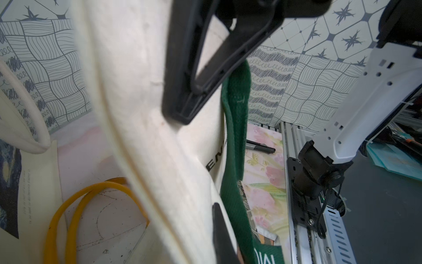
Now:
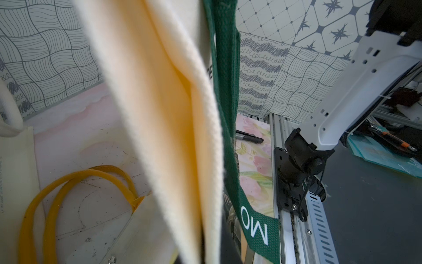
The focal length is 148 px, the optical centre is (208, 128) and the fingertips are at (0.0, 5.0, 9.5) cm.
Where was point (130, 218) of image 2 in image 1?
[145, 231]
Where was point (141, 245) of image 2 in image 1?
[155, 259]
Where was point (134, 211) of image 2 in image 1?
[148, 225]
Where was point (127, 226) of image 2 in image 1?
[142, 239]
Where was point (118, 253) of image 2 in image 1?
out of view
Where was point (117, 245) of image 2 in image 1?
[132, 259]
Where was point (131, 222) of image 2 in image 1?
[145, 235]
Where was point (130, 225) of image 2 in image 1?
[144, 238]
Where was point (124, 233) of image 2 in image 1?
[139, 246]
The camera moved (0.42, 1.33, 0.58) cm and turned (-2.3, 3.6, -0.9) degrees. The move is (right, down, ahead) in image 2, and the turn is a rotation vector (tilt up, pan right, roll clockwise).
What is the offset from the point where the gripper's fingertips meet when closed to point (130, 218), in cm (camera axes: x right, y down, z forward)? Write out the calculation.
Same point in image 1: (145, 231)
Lens distortion: small
With the camera's turn undone = (145, 231) rotated by (2.3, -3.6, 0.9) degrees = (134, 224)
Shift in y = 224 − 218 = 6 px, too small to triangulate
Depth by eye ≈ 27.9 cm
Right of the camera ≈ -14.6 cm
Down from the camera ≈ 16.0 cm
Offset = (right, down, depth) − fingertips = (-14.6, 16.0, 27.9) − (0.0, 5.0, 9.5) = (-14.6, 11.0, 18.4) cm
Would closing now pinch that exact spot? no
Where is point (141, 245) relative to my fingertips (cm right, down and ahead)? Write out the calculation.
Same point in image 1: (155, 259)
Lens distortion: small
With the camera's turn undone = (155, 259) rotated by (2.3, -3.6, 0.9) degrees = (144, 251)
Shift in y = 251 − 245 = 6 px, too small to triangulate
Depth by eye ≈ 26.0 cm
Right of the camera ≈ -11.7 cm
Down from the camera ≈ 19.2 cm
Offset = (right, down, depth) − fingertips = (-11.7, 19.2, 26.0) − (0.0, 5.0, 9.5) = (-11.7, 14.2, 16.5) cm
Would closing now pinch that exact spot? no
